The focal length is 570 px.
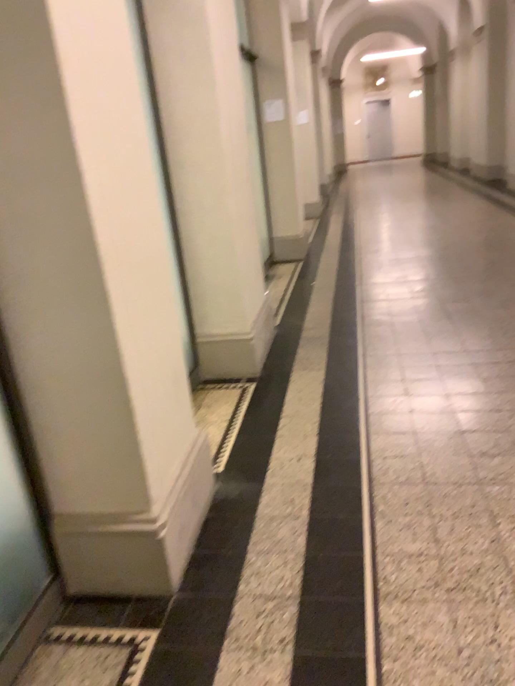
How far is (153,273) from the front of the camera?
1.99 metres

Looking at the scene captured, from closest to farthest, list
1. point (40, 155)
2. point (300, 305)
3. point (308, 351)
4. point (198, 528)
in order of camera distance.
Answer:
point (40, 155), point (198, 528), point (308, 351), point (300, 305)

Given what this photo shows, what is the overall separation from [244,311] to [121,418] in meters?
2.03

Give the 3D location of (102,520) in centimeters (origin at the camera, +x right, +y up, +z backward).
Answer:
(-48, -58, -178)

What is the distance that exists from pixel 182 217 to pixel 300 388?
1.19 meters

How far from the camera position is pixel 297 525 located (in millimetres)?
2127

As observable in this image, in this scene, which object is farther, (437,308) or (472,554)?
(437,308)

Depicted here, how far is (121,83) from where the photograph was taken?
1802mm

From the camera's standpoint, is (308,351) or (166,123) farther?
(308,351)

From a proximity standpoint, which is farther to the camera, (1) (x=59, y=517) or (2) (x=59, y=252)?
(1) (x=59, y=517)

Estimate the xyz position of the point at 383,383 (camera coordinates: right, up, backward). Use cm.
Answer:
(72, -27, -324)

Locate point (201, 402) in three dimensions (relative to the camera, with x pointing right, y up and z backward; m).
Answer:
(-0.31, -0.38, -3.23)

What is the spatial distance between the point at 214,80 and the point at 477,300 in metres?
2.68

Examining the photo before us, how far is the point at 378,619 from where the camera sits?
5.48 ft

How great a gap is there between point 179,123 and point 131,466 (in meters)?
2.04

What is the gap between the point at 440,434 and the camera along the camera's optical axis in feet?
8.65

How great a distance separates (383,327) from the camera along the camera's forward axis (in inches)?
163

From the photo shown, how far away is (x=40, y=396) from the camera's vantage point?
1.68m

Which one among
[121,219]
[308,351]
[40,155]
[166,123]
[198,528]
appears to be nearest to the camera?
[40,155]

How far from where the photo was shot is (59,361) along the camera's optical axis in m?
1.63

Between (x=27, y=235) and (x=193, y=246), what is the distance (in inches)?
69.8

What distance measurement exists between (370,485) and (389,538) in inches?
13.0

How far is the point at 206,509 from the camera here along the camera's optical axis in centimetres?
227
